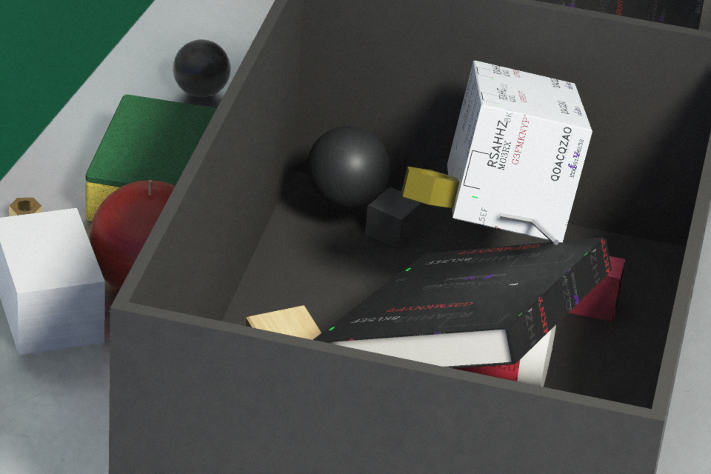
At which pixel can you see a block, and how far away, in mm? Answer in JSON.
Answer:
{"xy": [50, 282], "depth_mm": 1472}

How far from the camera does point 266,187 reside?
1590 mm

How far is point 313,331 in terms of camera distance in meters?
1.46

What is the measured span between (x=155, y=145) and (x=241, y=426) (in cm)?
37.9

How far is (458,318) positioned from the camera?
1.32m

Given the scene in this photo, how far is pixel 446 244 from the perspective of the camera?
5.288 feet

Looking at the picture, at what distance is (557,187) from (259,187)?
0.23m

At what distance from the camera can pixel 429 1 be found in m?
1.57

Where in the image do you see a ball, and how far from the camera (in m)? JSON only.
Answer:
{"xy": [201, 68], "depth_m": 1.715}

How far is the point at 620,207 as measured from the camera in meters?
1.62

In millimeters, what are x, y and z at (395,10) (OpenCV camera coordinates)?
(27, -151, 1576)

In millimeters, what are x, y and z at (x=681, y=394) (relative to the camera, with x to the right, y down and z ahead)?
(208, 101, 1504)

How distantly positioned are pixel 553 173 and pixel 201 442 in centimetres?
28.8

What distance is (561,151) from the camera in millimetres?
1430

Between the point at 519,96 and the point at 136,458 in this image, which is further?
the point at 519,96

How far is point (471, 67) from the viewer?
158.7cm

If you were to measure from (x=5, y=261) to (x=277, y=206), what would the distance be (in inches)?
8.78

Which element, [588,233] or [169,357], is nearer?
[169,357]

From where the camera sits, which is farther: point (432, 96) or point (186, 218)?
point (432, 96)
